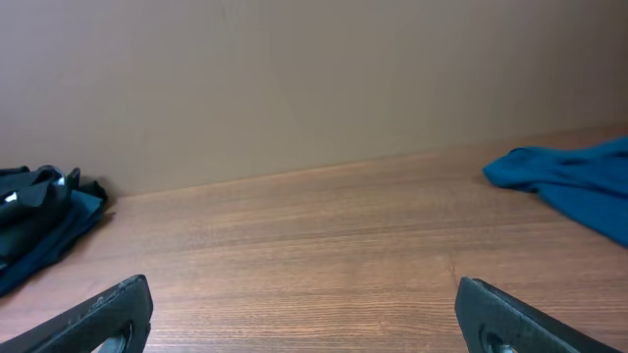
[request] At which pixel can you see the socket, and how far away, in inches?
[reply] Not in the image
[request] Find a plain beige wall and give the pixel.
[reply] column 294, row 78
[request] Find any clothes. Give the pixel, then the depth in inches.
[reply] column 579, row 186, 15.3 inches
